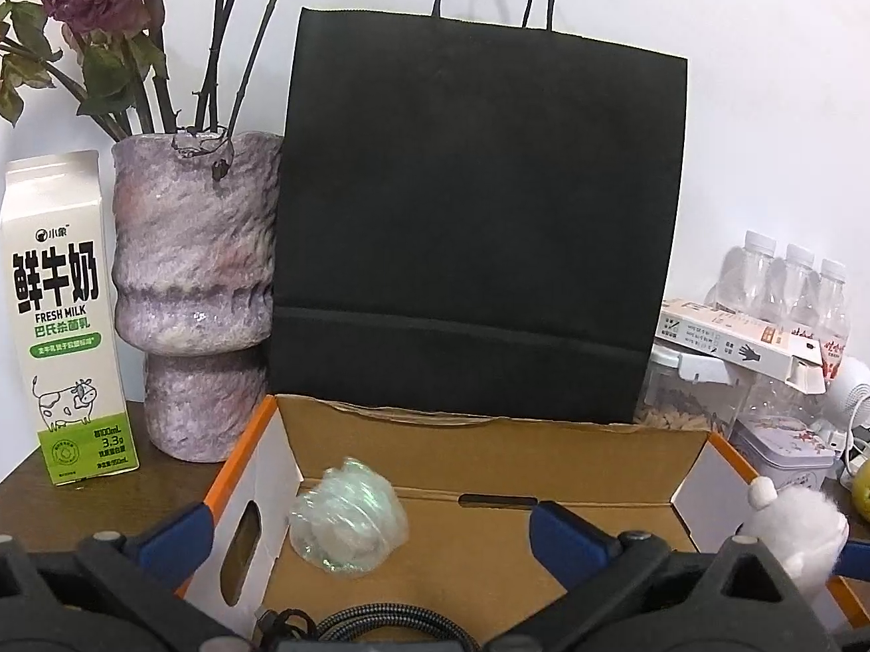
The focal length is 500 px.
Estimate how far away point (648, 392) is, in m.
0.318
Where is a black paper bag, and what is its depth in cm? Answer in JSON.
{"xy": [475, 220], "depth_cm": 28.1}
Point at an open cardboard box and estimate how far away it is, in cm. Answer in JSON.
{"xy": [508, 446], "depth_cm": 32.0}
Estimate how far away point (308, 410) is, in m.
0.319
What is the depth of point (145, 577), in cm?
7.6
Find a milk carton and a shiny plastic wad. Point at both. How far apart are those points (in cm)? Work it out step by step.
Milk carton: at (63, 320), depth: about 27.4 cm
Shiny plastic wad: at (348, 522), depth: about 25.5 cm
Offset in the image plane: about 21.9 cm
Depth offset = 27.4 - 25.5 = 1.9 cm
Distance = sqrt(offset in the image plane^2 + depth offset^2) = sqrt(21.9^2 + 1.9^2) = 22.0 cm
